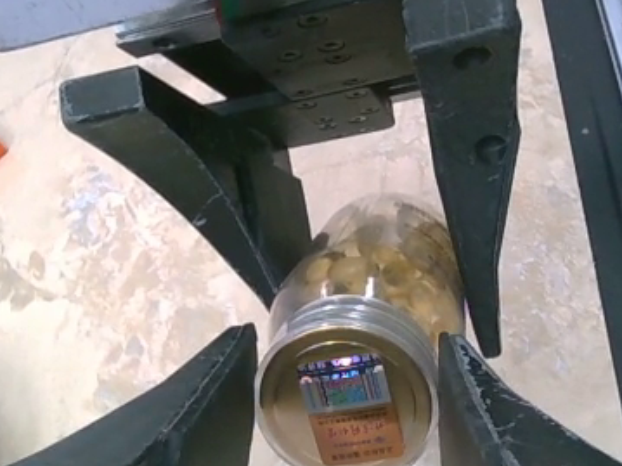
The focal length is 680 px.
Which side of the fingers is the bottle near (361, 314) on, and how far over? Report lengths in millimetres. A rough figure will do. Answer: 3 millimeters right
